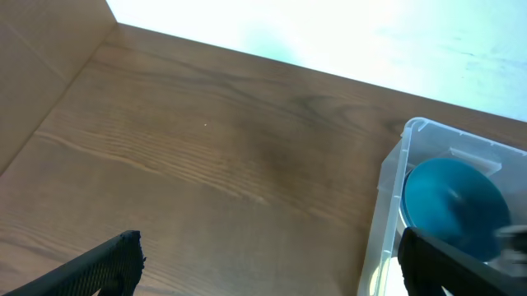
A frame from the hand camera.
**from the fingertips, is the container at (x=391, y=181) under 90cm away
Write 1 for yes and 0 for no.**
1

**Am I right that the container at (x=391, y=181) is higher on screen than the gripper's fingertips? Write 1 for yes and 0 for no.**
1

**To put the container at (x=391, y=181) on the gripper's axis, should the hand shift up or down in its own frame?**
down

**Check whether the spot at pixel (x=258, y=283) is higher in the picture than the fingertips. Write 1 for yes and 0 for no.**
0

